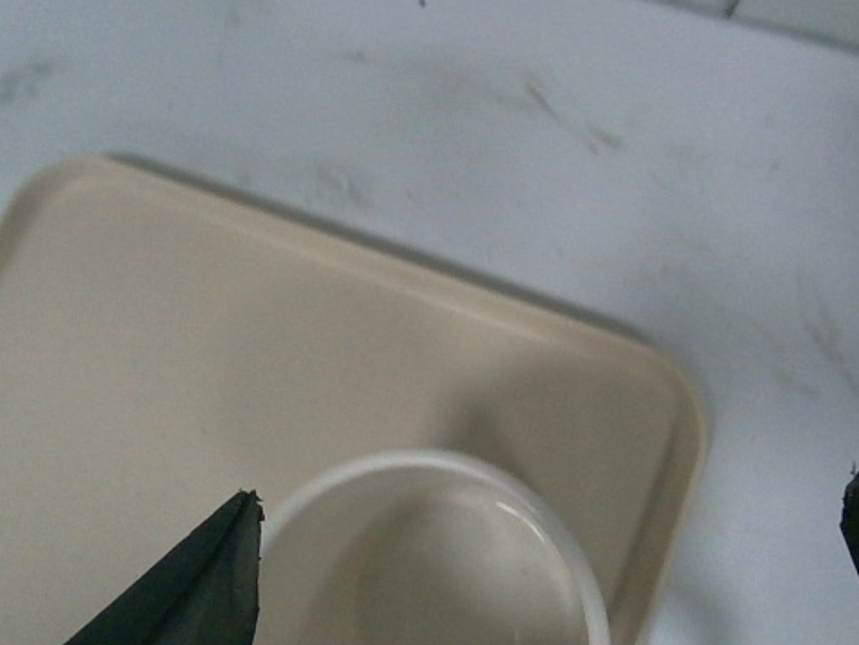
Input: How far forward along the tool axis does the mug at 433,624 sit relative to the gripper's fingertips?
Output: Approximately 91 mm.
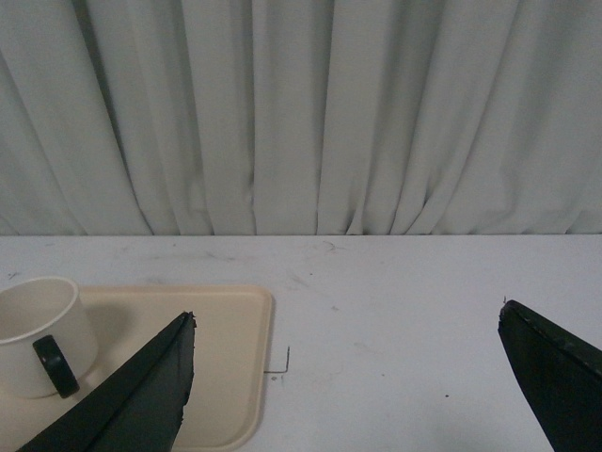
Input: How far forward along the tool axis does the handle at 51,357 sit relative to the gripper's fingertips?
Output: Approximately 145 mm.
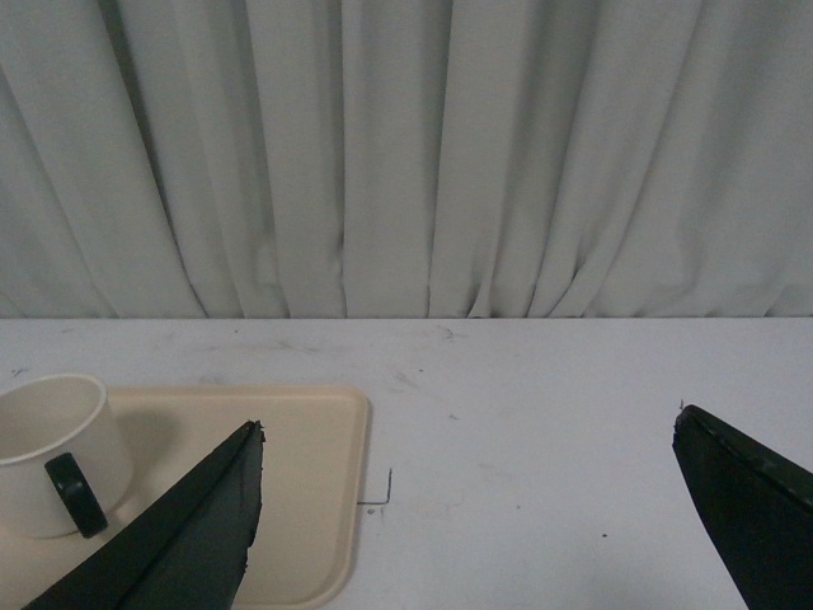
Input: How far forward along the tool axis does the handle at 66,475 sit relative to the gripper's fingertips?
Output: Approximately 146 mm.
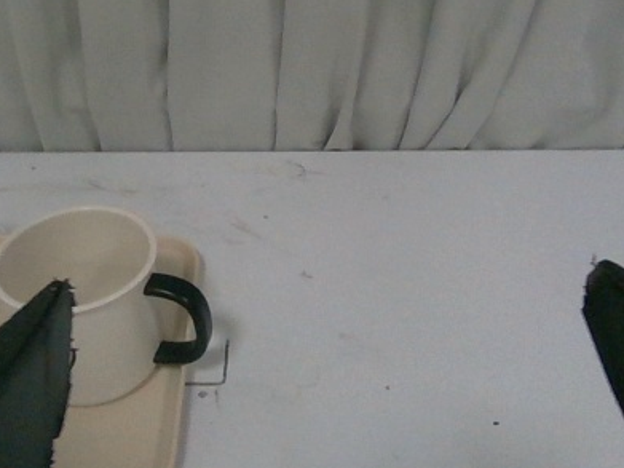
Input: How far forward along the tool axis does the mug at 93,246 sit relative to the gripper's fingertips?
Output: Approximately 255 mm.
